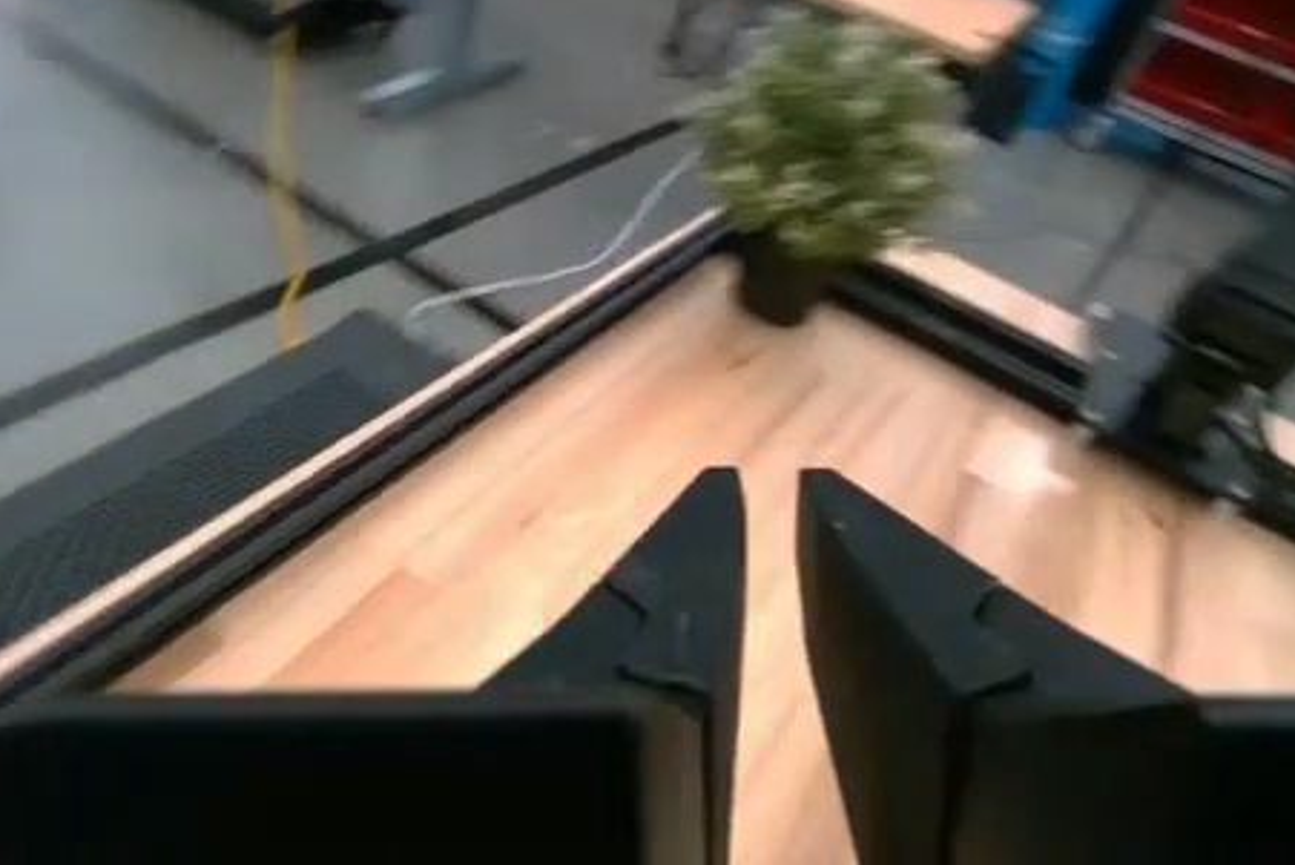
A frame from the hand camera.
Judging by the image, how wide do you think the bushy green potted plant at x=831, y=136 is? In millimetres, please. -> 163 mm.
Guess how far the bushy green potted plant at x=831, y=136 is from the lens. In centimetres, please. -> 57.9 cm.
